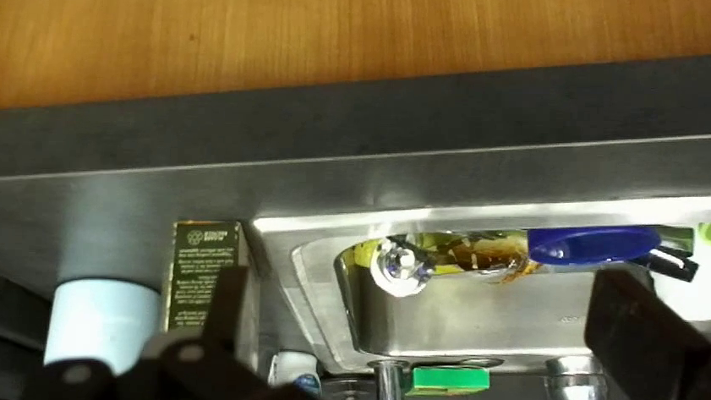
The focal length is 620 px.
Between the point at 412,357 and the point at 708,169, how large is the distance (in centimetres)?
43.8

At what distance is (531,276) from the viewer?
0.69 meters

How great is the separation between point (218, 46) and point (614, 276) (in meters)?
0.23

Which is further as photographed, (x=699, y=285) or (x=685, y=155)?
(x=699, y=285)

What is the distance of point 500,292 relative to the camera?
684 millimetres

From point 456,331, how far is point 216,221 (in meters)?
0.42

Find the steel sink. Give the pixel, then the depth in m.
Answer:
(306,274), 0.388 m

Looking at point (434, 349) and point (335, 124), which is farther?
point (434, 349)

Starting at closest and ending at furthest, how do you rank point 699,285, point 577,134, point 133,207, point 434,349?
point 577,134 < point 133,207 < point 699,285 < point 434,349

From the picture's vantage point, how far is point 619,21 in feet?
1.02

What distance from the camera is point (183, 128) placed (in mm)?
266

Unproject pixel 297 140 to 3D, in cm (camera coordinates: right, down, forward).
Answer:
(-2.5, -2.5, 26.0)

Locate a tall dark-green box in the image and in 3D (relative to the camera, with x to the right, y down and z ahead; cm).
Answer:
[200,260], at (-7.8, 3.1, 30.6)

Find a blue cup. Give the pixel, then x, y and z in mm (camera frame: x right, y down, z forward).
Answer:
[593,245], at (153, 30, 415)

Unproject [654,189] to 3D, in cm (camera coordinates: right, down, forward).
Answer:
(13.4, -0.5, 29.2)

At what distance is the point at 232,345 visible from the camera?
0.400 ft

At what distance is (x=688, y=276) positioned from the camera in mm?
475

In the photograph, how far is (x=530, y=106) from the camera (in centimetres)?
26.0

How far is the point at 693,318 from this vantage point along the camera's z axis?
2.027 ft

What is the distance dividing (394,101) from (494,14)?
9.0 centimetres
